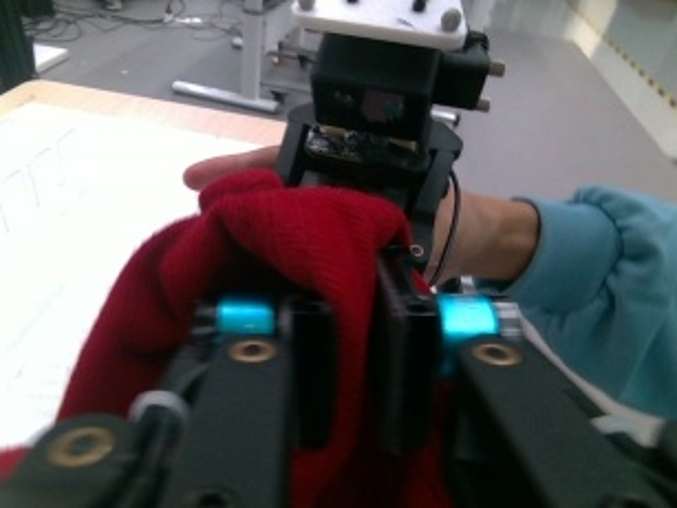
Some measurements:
Need depth of the cap @ [305, 230] from the camera.
A: 8 centimeters
B: 12 centimeters
C: 6 centimeters
D: 4 centimeters
A
Need depth of pixel [574, 65] from the camera.
A: 354 centimeters
B: 700 centimeters
A
Need depth of pixel [38, 9] from the camera.
A: 86 centimeters
B: 126 centimeters
C: 184 centimeters
D: 269 centimeters
D
Need depth of pixel [316, 12] from the camera.
A: 5 centimeters
B: 16 centimeters
C: 9 centimeters
D: 27 centimeters
B
Need depth of pixel [565, 16] from the camera.
A: 3991 centimeters
B: 420 centimeters
C: 890 centimeters
D: 1885 centimeters
B
Need depth of pixel [89, 310] from the camera.
A: 34 centimeters
B: 259 centimeters
C: 67 centimeters
D: 132 centimeters
A
Which of pixel [351, 82] or pixel [512, 217] is the shorter distance from the camera?
A: pixel [512, 217]
B: pixel [351, 82]
B
